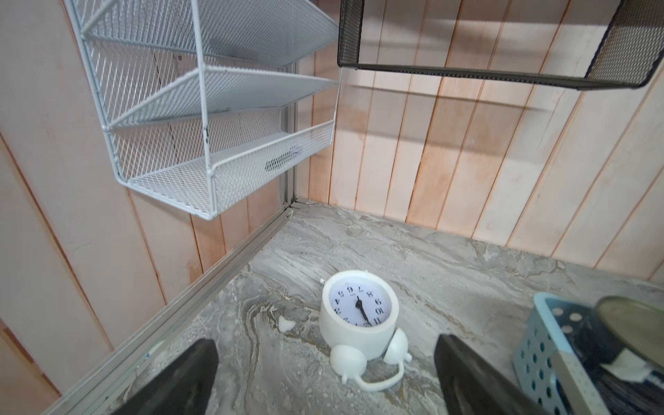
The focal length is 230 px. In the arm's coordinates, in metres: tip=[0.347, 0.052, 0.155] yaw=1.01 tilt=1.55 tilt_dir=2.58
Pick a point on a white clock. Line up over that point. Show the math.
White clock: at (359, 316)
Going straight down, the gripper lands: below the image
Error right in the image ≈ 0.045 m
Error up in the image ≈ 0.117 m
Image right, in the arm's axes = (cos(yaw), sin(yaw)) = (cos(1.01), sin(1.01)) = (0.532, 0.847)
Image up, in the arm's axes = (-sin(yaw), cos(yaw)) = (-0.847, 0.532)
Move = error right · image right + error up · image up = 0.045 · (0.532, 0.847) + 0.117 · (-0.847, 0.532) = (-0.075, 0.100) m
Target = tip + move = (0.347, 0.052) + (-0.075, 0.100) = (0.272, 0.152) m
Length of the move = √((-0.075)² + 0.100²) = 0.125 m
Lined up already (within 0.02 m)? 0.125 ≥ 0.02, so no
